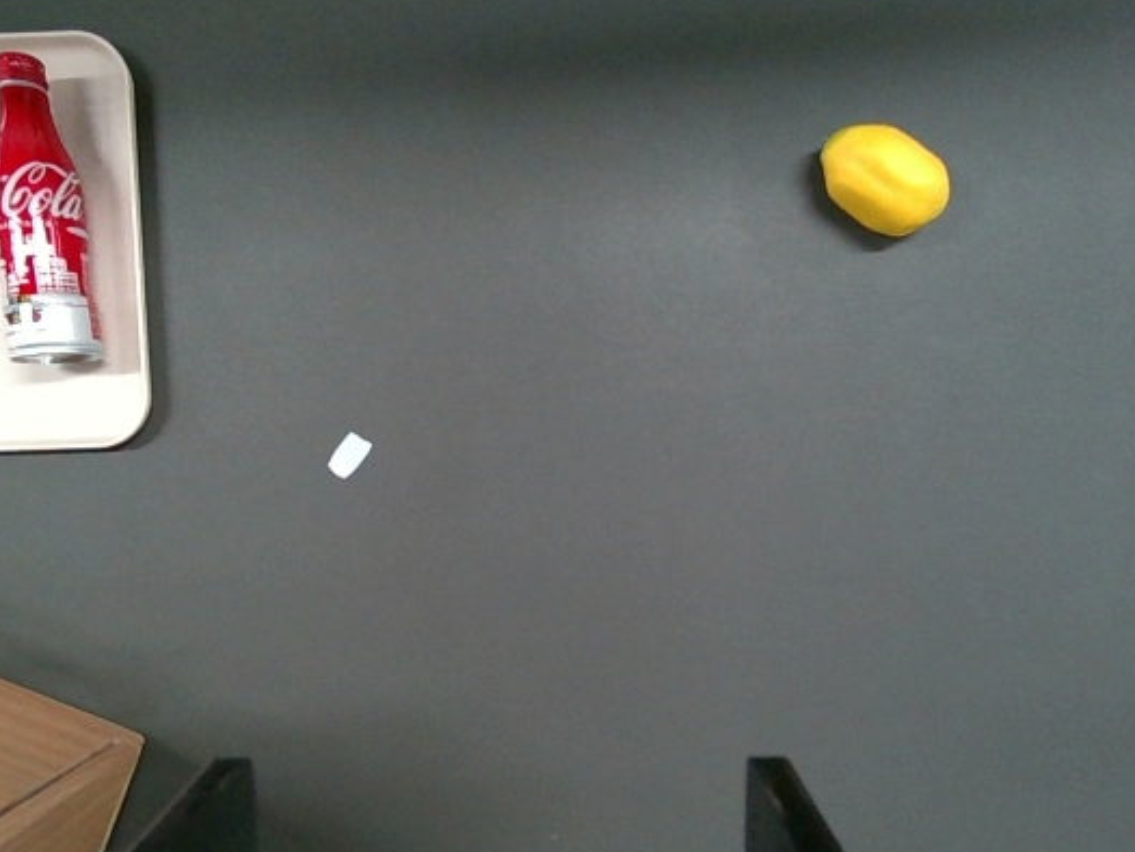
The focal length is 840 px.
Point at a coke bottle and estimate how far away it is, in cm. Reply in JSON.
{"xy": [31, 174], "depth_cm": 50.2}
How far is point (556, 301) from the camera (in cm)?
54.6
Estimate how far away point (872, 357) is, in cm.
54.5
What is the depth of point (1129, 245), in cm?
54.0
